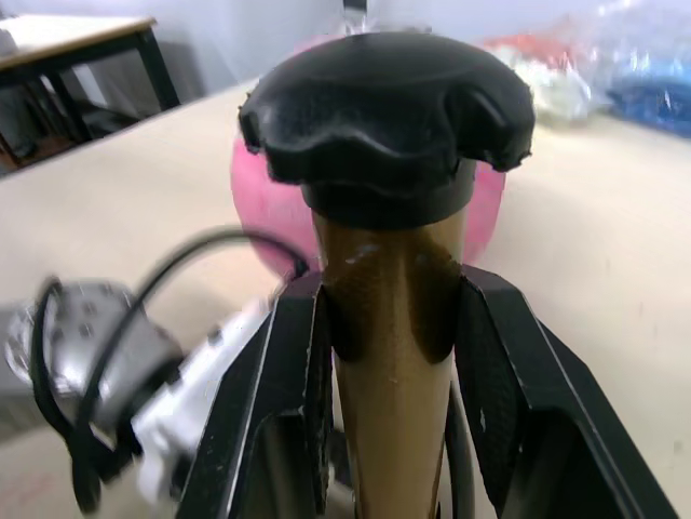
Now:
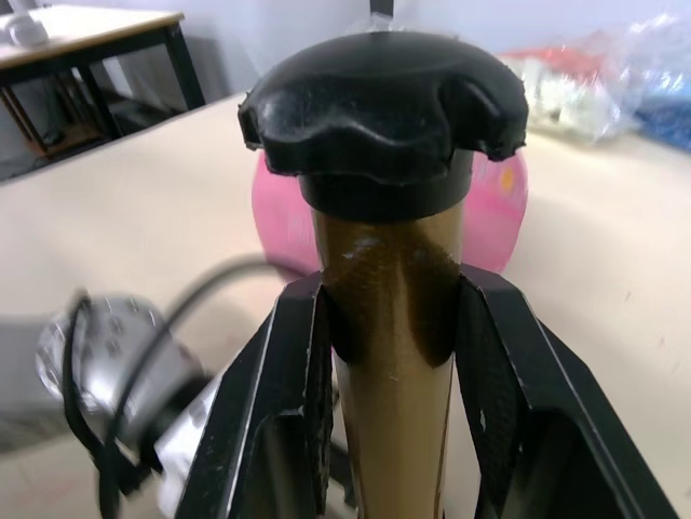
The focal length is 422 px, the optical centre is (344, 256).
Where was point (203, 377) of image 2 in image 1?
[181, 356]
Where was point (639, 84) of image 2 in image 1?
[609, 66]
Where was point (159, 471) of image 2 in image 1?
[138, 453]
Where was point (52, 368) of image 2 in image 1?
[22, 354]
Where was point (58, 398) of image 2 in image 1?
[28, 383]
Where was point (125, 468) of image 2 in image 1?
[102, 454]
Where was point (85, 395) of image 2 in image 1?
[57, 378]
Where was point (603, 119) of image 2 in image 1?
[575, 101]
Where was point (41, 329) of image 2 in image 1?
[10, 317]
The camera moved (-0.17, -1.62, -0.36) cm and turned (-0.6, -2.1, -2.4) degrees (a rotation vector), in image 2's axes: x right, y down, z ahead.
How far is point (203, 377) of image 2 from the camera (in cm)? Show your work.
In image 1: (181, 356)
Lens distortion: small
Corrected for the turn = (181, 356) rotated by (0.6, 2.1, 2.4) degrees = (195, 344)
Parallax in y = 344 - 377 = -33 px
Pixels from centre = 344 - 256 = 88 px
Depth = (focal length * move down - pixels from centre * move ahead) / parallax = (422 * (-1.62) - 88 * (-0.36)) / (-33) = (-683.64 - (-31.68)) / (-33) = -651.96 / (-33) = 19.8 cm
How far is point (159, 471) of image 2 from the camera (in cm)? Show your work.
In image 1: (138, 453)
Lens distortion: small
Corrected for the turn = (138, 453) rotated by (0.6, 2.1, 2.4) degrees = (150, 436)
Parallax in y = 436 - 471 = -35 px
Pixels from centre = 436 - 256 = 180 px
Depth = (focal length * move down - pixels from centre * move ahead) / parallax = (422 * (-1.62) - 180 * (-0.36)) / (-35) = (-683.64 - (-64.8)) / (-35) = -618.84 / (-35) = 17.7 cm
